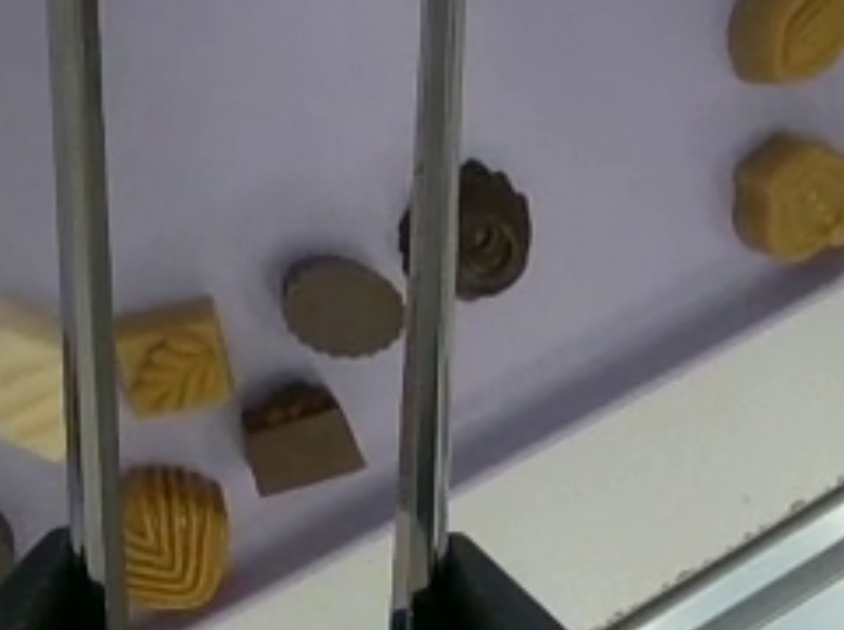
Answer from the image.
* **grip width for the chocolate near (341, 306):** 2.4 centimeters
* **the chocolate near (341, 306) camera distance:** 28.0 centimeters
